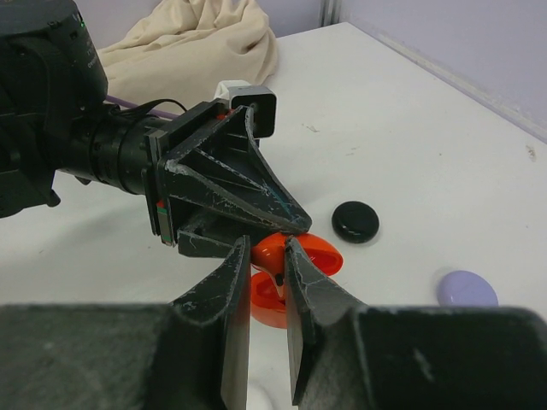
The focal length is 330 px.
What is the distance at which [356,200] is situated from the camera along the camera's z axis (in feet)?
1.251

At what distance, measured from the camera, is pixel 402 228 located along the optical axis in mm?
358

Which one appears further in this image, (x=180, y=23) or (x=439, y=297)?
(x=180, y=23)

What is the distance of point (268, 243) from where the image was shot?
0.154 m

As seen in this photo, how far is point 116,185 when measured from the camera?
229mm

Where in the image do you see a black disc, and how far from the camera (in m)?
[355, 221], 0.341 m

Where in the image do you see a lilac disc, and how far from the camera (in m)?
[467,289], 0.293 m

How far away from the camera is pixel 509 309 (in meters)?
0.035

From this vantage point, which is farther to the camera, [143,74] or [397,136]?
[397,136]

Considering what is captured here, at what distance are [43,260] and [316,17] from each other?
68.3cm

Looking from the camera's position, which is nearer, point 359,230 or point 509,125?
point 359,230

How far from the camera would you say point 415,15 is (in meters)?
0.565

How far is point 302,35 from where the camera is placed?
64.7 cm

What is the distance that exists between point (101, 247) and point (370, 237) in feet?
0.893

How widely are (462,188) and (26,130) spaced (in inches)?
16.86

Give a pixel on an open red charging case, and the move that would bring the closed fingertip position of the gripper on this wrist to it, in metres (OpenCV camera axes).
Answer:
(322, 254), offset (0.026, 0.006, 0.012)

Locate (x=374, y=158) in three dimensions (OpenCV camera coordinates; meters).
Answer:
(0.130, -0.061, 0.427)

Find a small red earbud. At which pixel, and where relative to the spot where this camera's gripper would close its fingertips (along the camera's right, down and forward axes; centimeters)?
(271, 261), offset (0.1, 0.8, -0.2)

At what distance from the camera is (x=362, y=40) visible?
2.091 feet

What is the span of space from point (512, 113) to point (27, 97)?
1.901ft

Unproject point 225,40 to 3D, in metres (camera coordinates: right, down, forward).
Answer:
(-0.064, -0.221, 0.442)
